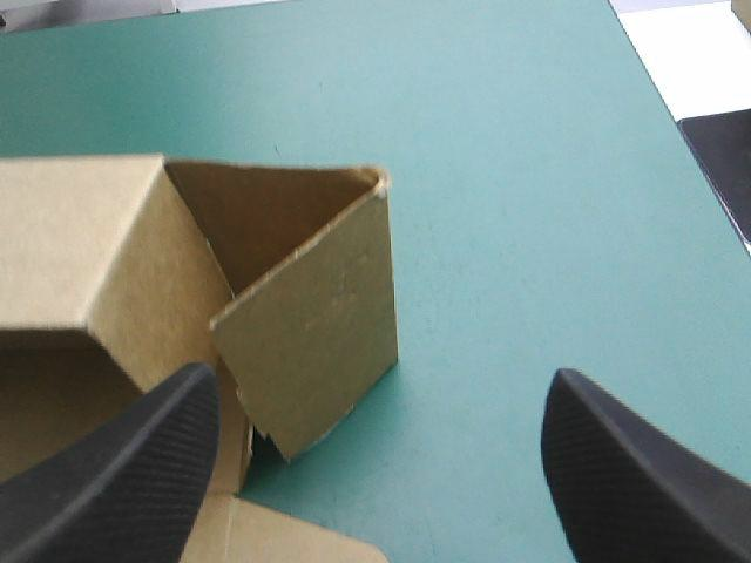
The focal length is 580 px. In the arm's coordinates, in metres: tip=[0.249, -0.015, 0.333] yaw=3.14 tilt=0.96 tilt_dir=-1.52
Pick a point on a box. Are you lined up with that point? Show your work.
Box: at (275, 305)
Where the gripper would land, going straight down: (406, 559)
Error right in the picture ~ -0.053 m
Error up in the picture ~ 0.082 m
Picture right, in the arm's axes = (cos(yaw), sin(yaw)) = (cos(3.14), sin(3.14)) = (-1.000, 0.002)
Picture up, in the arm's axes = (-sin(yaw), cos(yaw)) = (-0.002, -1.000)
Move = error right * picture right + error up * picture up = -0.053 * (-1.000, 0.002) + 0.082 * (-0.002, -1.000) = (0.053, -0.082) m
Goal = tip + move = (0.249, -0.015) + (0.053, -0.082) = (0.302, -0.097) m
Length of the move = sqrt(0.053**2 + (-0.082)**2) = 0.098 m
Lined up (within 0.02 m)? 0.098 >= 0.02, so no
